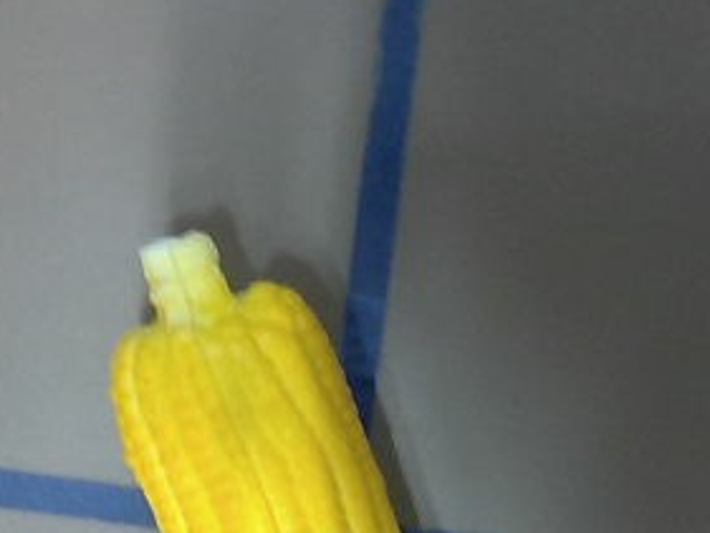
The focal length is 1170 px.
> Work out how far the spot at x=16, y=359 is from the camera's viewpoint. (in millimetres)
293mm
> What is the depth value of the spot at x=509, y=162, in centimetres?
28.7cm
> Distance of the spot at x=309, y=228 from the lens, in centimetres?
28.9cm
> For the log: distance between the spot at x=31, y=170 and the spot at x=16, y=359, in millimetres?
47mm
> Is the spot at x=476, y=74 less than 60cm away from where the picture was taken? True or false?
True
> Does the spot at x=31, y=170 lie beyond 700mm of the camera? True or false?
False
